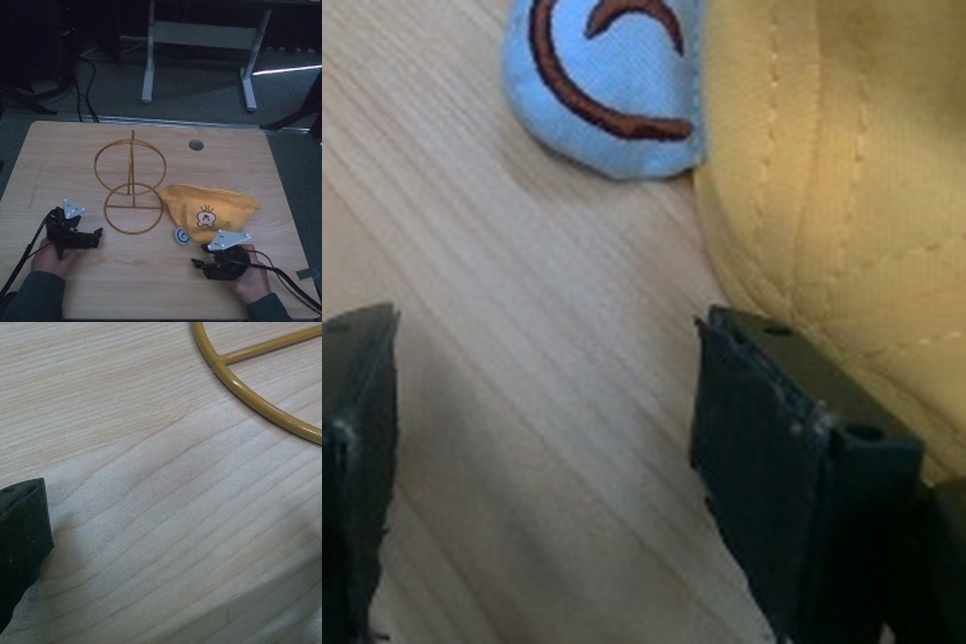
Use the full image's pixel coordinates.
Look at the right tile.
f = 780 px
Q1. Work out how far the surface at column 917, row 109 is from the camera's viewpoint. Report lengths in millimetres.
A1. 103

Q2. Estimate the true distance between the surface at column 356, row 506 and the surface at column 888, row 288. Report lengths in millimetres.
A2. 72

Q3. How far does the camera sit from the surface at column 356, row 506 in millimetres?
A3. 68

